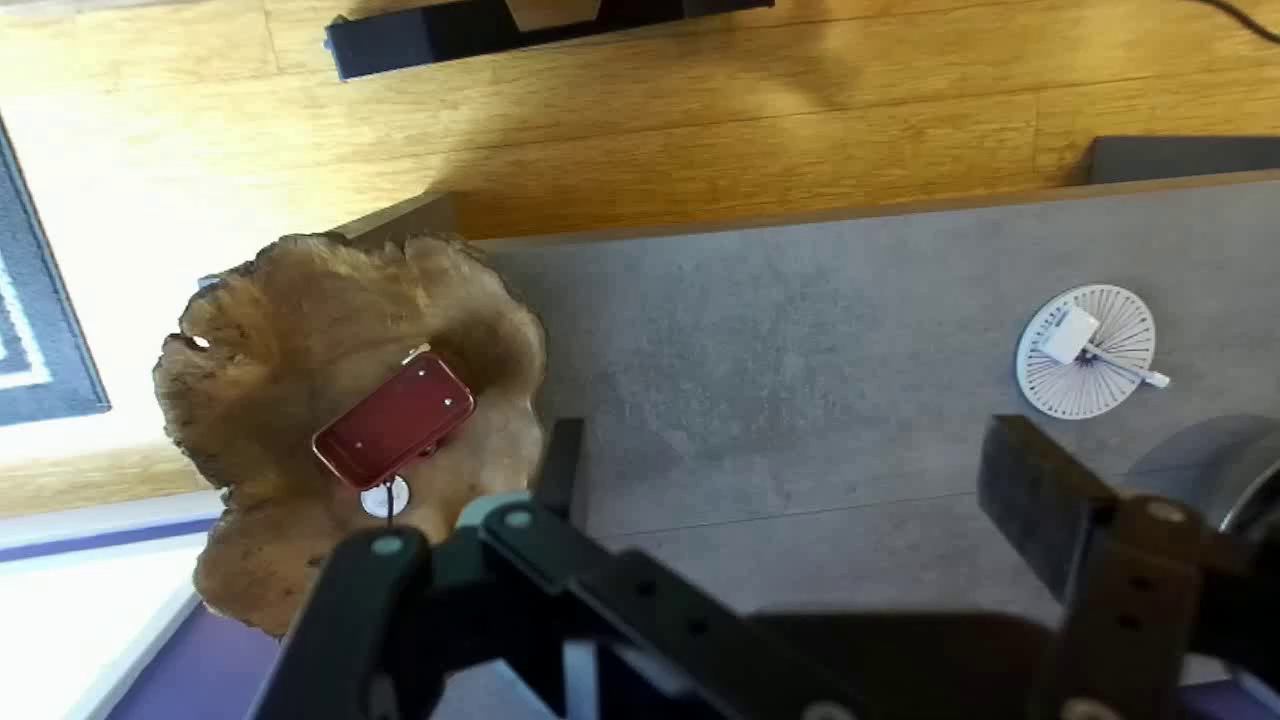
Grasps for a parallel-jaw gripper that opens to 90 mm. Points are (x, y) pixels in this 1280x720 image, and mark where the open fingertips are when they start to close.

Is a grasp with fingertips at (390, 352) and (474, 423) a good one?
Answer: Yes

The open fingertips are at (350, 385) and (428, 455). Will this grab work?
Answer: Yes

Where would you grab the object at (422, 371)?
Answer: [[357, 376], [437, 451]]

